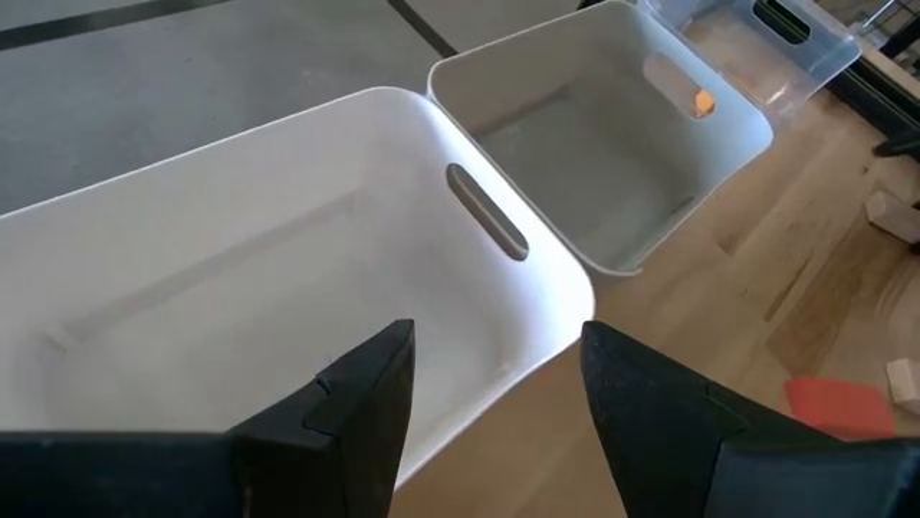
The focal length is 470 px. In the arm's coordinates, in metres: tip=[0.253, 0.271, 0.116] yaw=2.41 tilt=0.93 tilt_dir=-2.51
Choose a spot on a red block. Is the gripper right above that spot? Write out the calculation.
Red block: pixel (843, 407)
Going straight down, the gripper lands at: (417, 440)
Offset right in the image ~ 0.259 m
Offset up in the image ~ 0.030 m
Image right, in the arm's axes = (cos(yaw), sin(yaw)) = (cos(2.41), sin(2.41)) = (-0.744, 0.668)
Image up, in the arm's axes = (-sin(yaw), cos(yaw)) = (-0.668, -0.744)
Move = offset right * image right + offset up * image up = 0.259 * (-0.744, 0.668) + 0.030 * (-0.668, -0.744) = (-0.213, 0.151) m
New position = tip + move = (0.253, 0.271) + (-0.213, 0.151) = (0.040, 0.422) m
Distance to move = sqrt((-0.213)**2 + 0.151**2) = 0.261 m
Lined up (within 0.02 m)? 0.261 >= 0.02, so no
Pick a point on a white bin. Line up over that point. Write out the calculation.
White bin: pixel (216, 288)
Going straight down, the gripper lands at: (417, 440)
Offset right in the image ~ -0.100 m
Offset up in the image ~ 0.063 m
Image right, in the arm's axes = (cos(yaw), sin(yaw)) = (cos(2.41), sin(2.41)) = (-0.744, 0.668)
Image up, in the arm's axes = (-sin(yaw), cos(yaw)) = (-0.668, -0.744)
Move = offset right * image right + offset up * image up = -0.100 * (-0.744, 0.668) + 0.063 * (-0.668, -0.744) = (0.032, -0.114) m
New position = tip + move = (0.253, 0.271) + (0.032, -0.114) = (0.285, 0.157) m
Distance to move = sqrt(0.032**2 + (-0.114)**2) = 0.118 m
Lined up before the move (within 0.02 m)? 0.118 >= 0.02, so no
